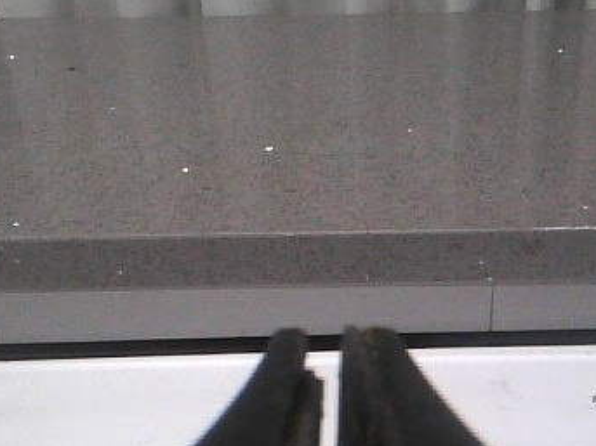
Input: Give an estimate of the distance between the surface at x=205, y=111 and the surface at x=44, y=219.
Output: 232 mm
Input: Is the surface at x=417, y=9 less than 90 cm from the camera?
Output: no
